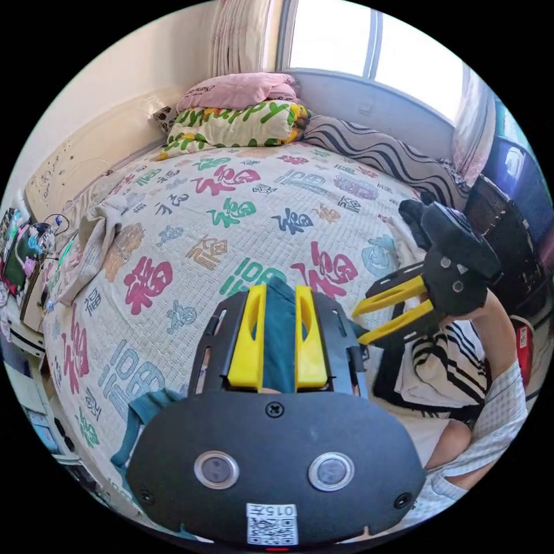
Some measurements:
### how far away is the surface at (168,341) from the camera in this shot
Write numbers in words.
Twenty-one centimetres

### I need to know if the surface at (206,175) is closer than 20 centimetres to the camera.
No

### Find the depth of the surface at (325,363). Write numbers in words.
Seven centimetres

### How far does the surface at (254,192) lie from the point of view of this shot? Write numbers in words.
Forty centimetres

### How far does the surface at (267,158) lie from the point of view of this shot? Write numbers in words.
Fifty-five centimetres

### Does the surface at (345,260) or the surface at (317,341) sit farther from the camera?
The surface at (345,260)

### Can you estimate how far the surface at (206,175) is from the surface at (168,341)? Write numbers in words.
Fifty-four centimetres

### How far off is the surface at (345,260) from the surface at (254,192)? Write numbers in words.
Thirty centimetres

